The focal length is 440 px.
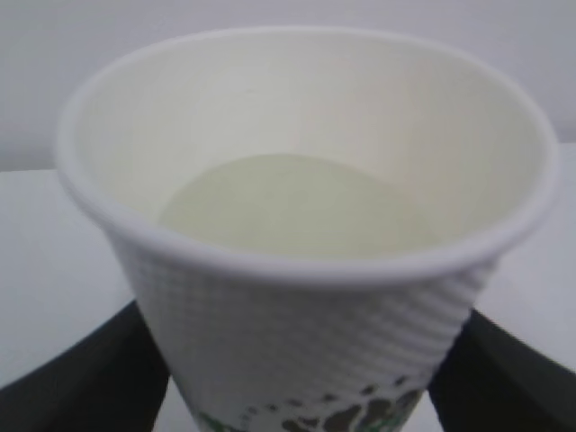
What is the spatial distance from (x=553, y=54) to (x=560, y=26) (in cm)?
1.7

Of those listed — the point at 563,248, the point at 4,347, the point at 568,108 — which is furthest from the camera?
the point at 568,108

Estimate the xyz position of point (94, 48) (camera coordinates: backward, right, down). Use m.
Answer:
(-0.226, -0.098, -0.077)

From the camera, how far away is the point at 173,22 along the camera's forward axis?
224 millimetres

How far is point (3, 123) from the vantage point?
24.3cm

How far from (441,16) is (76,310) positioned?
0.766 ft

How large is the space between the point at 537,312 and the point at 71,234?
21.0cm

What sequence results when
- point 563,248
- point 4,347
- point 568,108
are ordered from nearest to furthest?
point 4,347 → point 563,248 → point 568,108

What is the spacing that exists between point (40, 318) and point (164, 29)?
14.6cm

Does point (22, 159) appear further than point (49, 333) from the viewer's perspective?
Yes

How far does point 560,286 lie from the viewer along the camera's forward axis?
0.647 ft

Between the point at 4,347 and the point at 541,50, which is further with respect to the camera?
the point at 541,50

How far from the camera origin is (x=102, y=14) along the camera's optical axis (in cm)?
21.7

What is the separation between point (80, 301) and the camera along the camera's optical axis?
0.589 ft

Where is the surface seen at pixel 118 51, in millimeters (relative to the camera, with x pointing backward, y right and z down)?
(-229, -87, -77)

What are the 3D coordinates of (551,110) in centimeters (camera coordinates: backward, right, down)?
(-30.6, 18.0, -6.2)

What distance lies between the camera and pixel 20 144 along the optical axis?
9.94 inches

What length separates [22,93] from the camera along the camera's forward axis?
23.4 centimetres

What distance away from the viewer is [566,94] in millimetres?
297

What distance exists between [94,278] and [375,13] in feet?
0.633

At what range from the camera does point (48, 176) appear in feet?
0.798

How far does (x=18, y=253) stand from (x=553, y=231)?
0.256 meters
